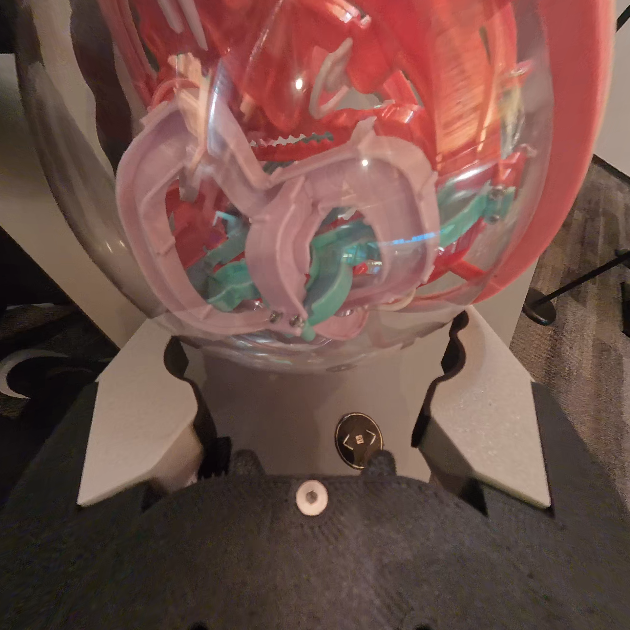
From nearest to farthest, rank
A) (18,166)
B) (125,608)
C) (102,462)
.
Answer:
(125,608) → (102,462) → (18,166)

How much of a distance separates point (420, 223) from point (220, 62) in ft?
0.175

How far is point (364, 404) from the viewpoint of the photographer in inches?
7.58

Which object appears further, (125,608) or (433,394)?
(433,394)

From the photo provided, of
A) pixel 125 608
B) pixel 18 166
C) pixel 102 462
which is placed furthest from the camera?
pixel 18 166

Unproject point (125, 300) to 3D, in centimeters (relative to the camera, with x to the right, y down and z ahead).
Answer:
(-13.0, -1.0, 18.1)

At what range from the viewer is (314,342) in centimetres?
8.6

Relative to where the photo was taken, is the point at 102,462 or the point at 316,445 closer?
the point at 102,462

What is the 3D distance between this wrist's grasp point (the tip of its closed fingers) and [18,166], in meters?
0.261

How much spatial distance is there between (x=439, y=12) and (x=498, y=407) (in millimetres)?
89

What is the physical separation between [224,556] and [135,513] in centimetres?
2.1

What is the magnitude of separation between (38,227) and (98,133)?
7.75 inches

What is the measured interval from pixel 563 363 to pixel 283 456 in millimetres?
1721

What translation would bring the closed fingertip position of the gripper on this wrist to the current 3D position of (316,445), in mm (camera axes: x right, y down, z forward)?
(0, 99, 18)

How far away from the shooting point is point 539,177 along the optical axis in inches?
2.52

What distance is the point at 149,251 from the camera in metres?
0.070

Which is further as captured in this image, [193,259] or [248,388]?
[248,388]

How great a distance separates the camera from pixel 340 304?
7.3 centimetres

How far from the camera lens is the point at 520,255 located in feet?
0.255

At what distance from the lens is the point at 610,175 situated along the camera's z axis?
316.2cm

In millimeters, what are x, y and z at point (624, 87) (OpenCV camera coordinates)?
(3249, -2390, 2777)

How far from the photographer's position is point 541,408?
72 mm

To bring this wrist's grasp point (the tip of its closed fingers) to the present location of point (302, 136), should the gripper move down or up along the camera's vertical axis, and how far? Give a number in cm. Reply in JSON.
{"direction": "up", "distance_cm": 2.4}

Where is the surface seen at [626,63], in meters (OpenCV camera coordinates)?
(3.161, -2.549, 2.679)

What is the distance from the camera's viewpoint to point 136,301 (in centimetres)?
8.2

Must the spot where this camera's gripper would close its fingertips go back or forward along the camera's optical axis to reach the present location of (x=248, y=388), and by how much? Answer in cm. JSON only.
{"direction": "forward", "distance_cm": 2.3}

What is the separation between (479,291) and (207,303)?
3.34 inches
